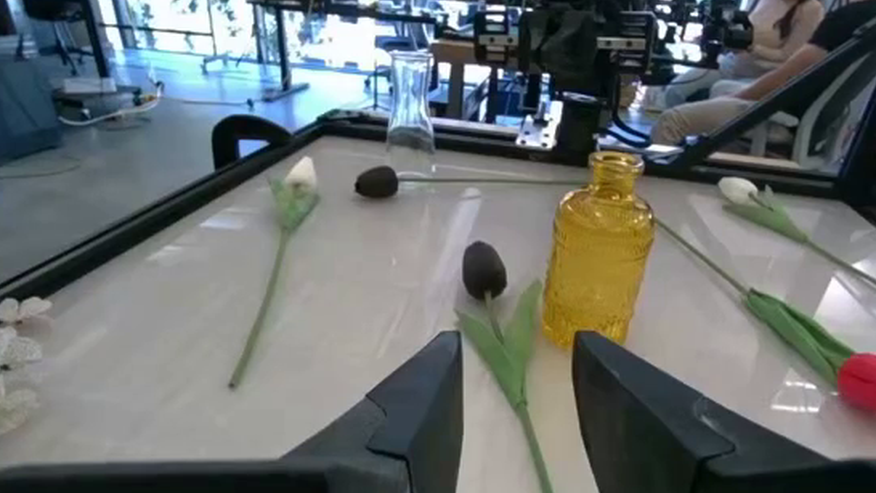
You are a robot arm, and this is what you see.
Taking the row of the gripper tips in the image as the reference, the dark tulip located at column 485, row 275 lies above it.
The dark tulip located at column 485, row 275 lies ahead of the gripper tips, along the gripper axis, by 27 cm.
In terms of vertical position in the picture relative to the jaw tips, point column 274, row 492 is further down.
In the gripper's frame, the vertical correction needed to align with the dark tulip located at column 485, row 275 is 9 cm down.
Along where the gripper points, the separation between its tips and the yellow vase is 22 cm.
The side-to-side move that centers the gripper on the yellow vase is 7 cm to the right.
